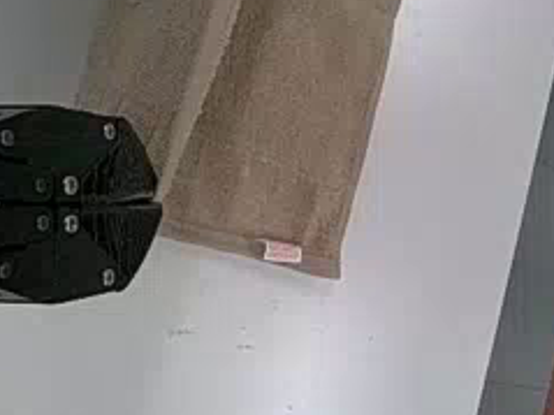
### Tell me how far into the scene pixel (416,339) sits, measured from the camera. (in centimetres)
43.6 cm

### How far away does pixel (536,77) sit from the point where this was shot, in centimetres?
49.3 cm

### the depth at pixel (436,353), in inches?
17.7 in

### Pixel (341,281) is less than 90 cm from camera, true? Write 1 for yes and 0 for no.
1

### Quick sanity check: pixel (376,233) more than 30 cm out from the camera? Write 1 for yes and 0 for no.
1

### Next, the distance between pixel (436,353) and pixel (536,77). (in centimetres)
29.8 cm

